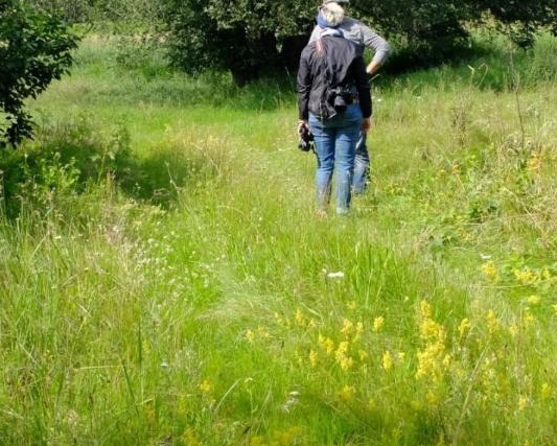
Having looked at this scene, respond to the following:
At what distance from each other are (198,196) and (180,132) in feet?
15.8

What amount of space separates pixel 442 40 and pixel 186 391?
1712 centimetres

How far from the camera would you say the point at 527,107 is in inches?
434

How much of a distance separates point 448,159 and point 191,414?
586cm

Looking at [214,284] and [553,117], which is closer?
[214,284]

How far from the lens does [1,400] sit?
3.52 meters

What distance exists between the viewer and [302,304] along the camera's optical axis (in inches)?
202

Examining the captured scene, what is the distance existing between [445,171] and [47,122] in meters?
5.14

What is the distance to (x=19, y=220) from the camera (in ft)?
18.5

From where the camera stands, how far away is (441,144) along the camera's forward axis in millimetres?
9651

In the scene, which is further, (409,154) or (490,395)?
(409,154)

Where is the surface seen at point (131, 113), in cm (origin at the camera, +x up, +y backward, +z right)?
(179, -1552, -237)

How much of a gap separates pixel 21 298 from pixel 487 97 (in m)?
9.54

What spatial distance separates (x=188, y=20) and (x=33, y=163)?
889cm

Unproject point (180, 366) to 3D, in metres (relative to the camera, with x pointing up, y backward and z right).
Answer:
(-0.60, -4.02, -0.41)

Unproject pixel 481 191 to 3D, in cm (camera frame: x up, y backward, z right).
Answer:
(26, -748, 165)

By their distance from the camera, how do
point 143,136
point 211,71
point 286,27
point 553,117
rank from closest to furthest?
point 553,117 < point 143,136 < point 286,27 < point 211,71

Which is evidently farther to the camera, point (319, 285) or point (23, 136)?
point (23, 136)

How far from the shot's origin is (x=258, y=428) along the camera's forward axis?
381cm

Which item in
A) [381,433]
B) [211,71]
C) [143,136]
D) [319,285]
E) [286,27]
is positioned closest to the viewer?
[381,433]

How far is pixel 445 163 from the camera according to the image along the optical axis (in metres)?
8.81

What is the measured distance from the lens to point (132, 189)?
865cm

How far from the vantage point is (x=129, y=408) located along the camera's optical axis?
11.5 feet
